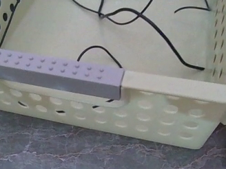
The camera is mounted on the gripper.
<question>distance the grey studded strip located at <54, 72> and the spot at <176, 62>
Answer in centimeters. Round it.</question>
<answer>14 centimeters.</answer>
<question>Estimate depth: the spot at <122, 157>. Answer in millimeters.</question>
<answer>192 millimeters.</answer>
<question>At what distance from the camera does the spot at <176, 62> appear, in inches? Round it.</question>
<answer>10 inches.</answer>
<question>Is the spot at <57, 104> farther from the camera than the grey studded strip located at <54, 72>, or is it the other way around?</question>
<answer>The spot at <57, 104>.</answer>
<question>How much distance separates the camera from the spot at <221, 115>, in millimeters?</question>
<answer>146 millimeters.</answer>
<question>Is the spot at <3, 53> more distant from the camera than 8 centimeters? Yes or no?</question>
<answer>Yes.</answer>
